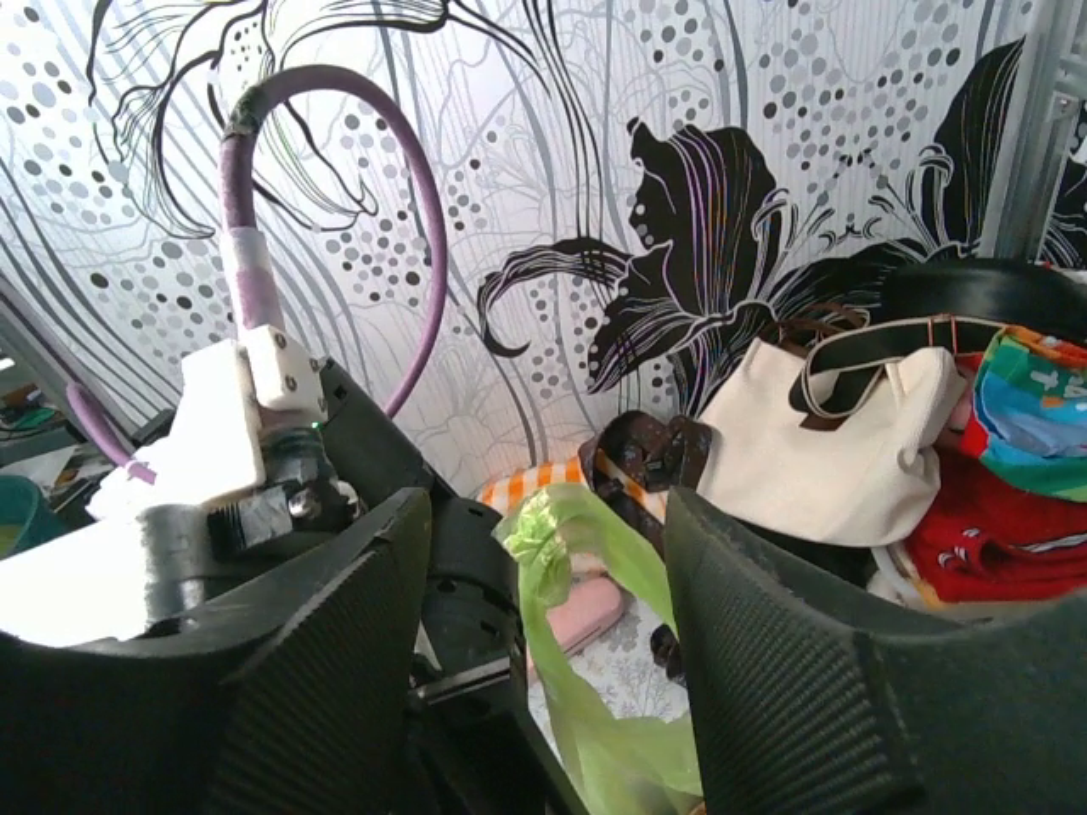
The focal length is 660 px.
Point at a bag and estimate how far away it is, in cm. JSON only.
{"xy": [855, 484], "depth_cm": 62.1}
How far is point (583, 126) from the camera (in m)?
0.620
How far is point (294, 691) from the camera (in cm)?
7.2
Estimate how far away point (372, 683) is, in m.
0.101
